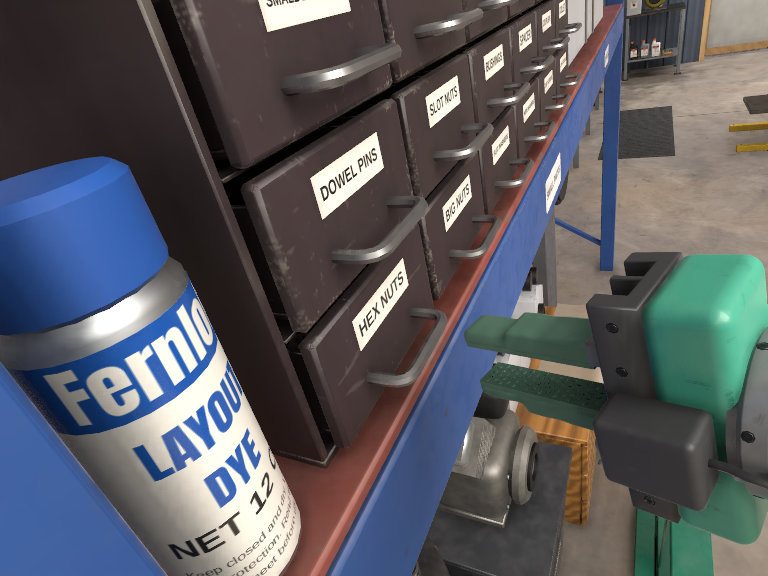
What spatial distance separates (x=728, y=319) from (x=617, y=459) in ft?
0.221

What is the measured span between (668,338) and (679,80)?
7392 mm

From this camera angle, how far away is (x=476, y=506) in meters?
1.206

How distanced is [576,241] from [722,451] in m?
3.258

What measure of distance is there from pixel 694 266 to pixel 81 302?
0.699ft

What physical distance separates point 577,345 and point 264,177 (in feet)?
0.516

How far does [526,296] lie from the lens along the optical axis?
1.668 m

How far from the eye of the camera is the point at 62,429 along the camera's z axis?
166mm

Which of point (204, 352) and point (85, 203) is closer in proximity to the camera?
point (85, 203)

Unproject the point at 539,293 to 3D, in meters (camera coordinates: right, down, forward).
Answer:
(0.579, 0.020, 1.805)

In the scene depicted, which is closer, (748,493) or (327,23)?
(748,493)

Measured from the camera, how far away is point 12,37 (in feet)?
0.654

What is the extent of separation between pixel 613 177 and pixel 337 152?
2649 mm

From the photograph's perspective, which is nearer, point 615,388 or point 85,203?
point 85,203

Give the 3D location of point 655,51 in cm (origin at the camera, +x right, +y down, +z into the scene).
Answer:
(356.1, -310.2, 635.8)

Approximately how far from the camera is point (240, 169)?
0.210m

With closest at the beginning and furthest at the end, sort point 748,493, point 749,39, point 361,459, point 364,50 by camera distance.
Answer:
1. point 748,493
2. point 364,50
3. point 361,459
4. point 749,39

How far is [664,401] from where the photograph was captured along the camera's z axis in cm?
18.5

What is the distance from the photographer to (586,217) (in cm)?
346.4

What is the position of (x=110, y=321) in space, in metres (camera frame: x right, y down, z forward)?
(-0.086, 0.011, 0.153)

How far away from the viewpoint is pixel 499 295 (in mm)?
502

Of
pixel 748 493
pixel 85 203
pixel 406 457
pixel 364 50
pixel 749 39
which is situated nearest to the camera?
pixel 85 203

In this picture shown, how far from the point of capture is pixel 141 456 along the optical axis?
0.172m
